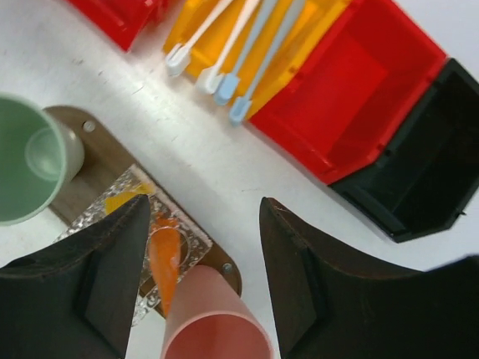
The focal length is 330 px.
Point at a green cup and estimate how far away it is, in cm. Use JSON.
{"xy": [12, 156], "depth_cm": 30.3}
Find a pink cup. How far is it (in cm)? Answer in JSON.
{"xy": [212, 328], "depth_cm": 33.1}
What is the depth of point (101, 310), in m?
0.082
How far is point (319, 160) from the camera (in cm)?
36.5
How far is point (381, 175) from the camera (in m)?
0.418
